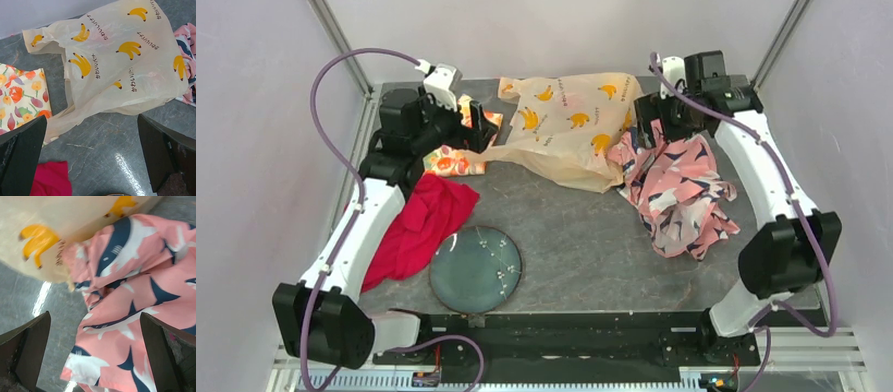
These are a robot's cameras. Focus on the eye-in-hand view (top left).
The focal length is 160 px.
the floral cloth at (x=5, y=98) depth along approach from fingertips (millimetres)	164
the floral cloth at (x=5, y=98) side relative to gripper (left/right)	left
